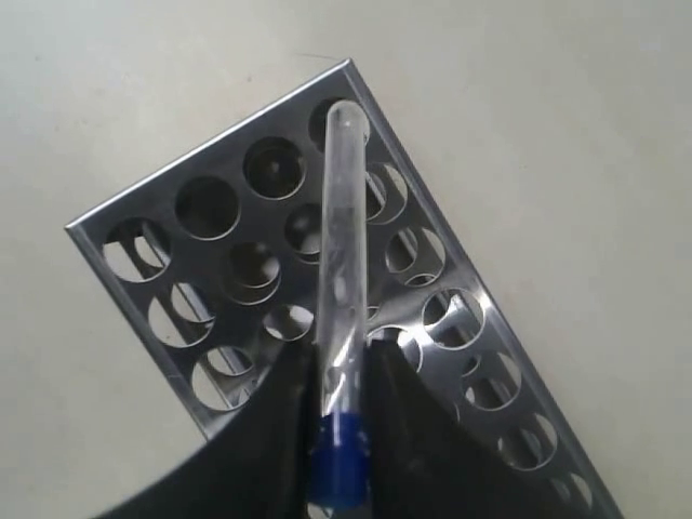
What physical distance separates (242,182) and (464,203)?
13.8 centimetres

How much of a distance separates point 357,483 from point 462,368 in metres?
0.10

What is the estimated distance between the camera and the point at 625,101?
11.32 inches

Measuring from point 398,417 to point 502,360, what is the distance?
0.390 ft

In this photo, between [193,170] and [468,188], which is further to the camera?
[468,188]

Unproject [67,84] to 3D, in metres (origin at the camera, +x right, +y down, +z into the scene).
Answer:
(-0.131, -0.072, 0.254)

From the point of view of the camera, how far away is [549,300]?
0.934 feet

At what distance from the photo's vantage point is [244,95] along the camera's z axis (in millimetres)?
264

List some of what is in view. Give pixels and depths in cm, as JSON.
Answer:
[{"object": "rack", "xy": [130, 212], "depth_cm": 17.4}, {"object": "blue cap", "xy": [338, 466], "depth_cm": 9.5}]

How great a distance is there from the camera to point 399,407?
0.09 meters

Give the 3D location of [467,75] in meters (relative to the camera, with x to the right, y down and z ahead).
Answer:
(0.064, -0.084, 0.277)

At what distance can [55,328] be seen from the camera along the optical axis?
0.840 ft

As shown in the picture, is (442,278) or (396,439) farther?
(442,278)

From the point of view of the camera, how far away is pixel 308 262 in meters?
0.18

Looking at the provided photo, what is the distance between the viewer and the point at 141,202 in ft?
0.57

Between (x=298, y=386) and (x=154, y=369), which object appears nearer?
(x=298, y=386)

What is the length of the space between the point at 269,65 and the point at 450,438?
0.23 metres

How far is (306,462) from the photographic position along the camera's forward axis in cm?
9.8
